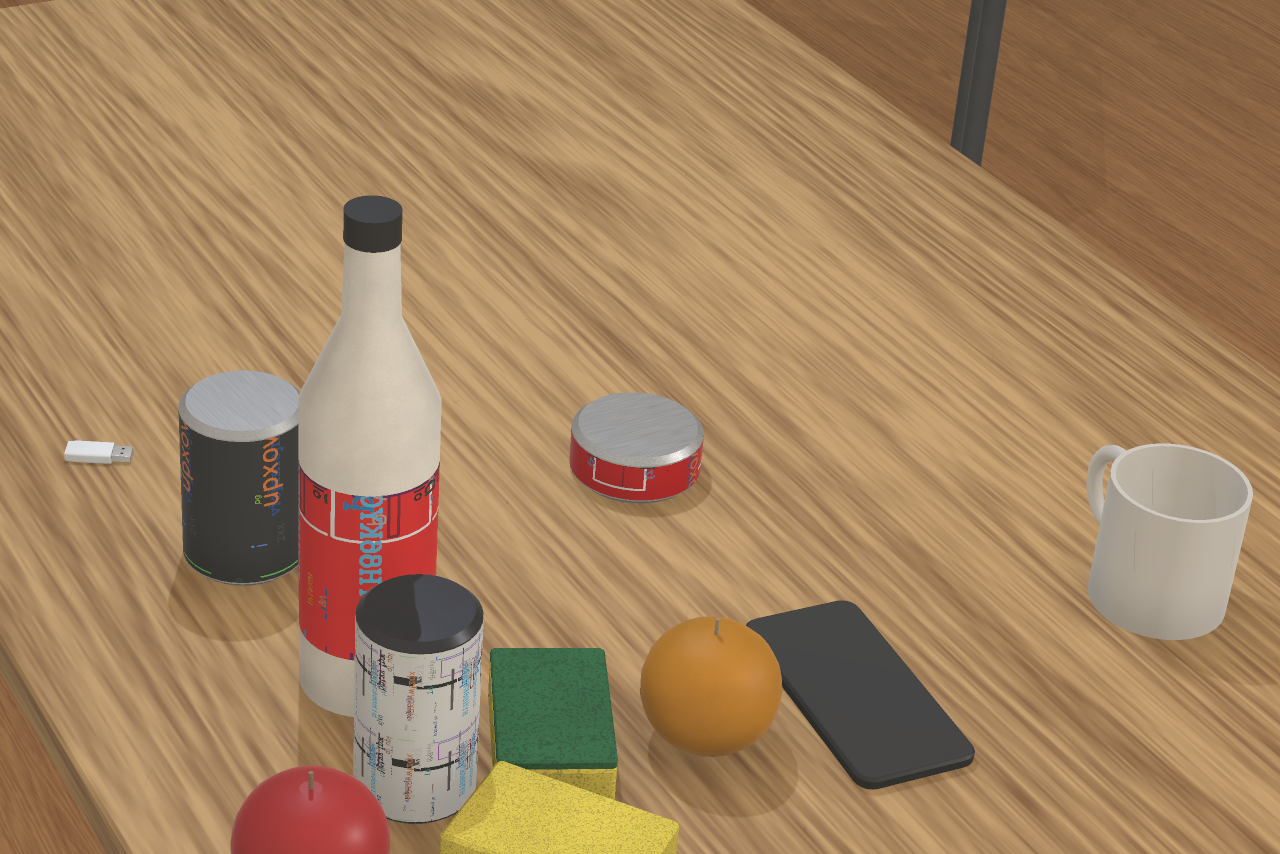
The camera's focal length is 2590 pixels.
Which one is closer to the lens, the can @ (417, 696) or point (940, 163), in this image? the can @ (417, 696)
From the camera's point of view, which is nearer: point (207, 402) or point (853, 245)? point (207, 402)
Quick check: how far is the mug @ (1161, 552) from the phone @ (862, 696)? 20 cm
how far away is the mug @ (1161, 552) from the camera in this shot 153 cm
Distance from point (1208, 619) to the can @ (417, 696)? 52 cm
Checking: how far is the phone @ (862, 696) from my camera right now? 148 cm
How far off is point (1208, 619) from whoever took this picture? 156 cm
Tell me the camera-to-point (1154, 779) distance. 145 cm
